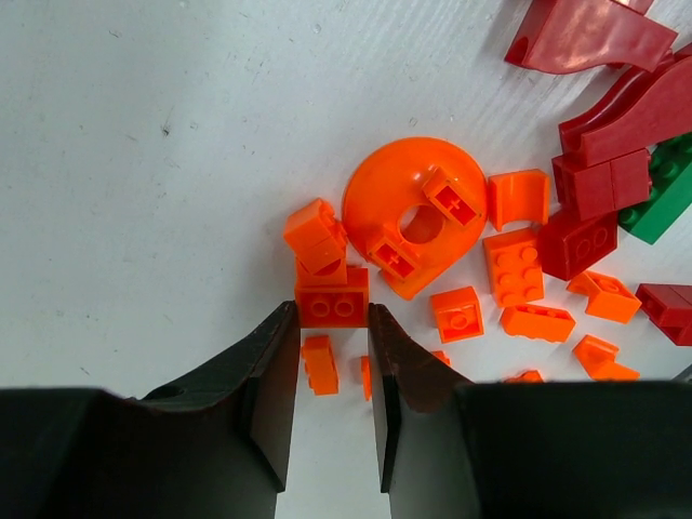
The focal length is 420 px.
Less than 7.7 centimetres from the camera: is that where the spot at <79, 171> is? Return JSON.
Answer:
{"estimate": false}
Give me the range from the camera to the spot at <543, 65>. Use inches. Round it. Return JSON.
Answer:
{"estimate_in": 4}
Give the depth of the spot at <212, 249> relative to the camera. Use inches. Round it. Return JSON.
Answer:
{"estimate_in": 6}
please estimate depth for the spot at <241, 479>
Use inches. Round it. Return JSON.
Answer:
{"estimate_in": 3}
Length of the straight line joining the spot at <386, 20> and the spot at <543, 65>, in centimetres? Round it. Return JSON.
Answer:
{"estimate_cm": 4}
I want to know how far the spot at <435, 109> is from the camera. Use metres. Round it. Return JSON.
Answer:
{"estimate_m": 0.12}
